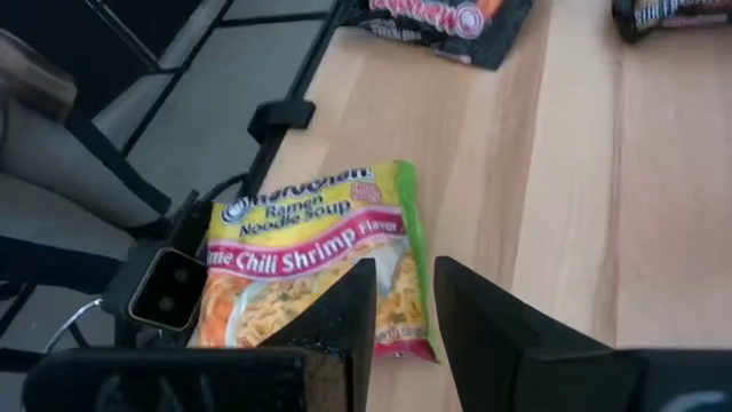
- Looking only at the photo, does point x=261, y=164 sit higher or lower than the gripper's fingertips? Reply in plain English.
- Point x=261, y=164 is higher in the photo.
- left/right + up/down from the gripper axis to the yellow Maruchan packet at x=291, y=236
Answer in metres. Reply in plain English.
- It's 0.053 meters to the left and 0.030 meters down.
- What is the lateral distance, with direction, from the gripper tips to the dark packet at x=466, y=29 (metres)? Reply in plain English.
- It's 0.061 meters to the right.
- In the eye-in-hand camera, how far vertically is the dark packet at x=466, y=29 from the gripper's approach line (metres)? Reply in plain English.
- I'd say 0.084 meters up.
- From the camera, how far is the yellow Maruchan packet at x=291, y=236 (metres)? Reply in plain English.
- 0.205 meters or so.
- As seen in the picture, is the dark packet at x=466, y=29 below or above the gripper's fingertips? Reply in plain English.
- In the picture, the dark packet at x=466, y=29 is above the gripper's fingertips.
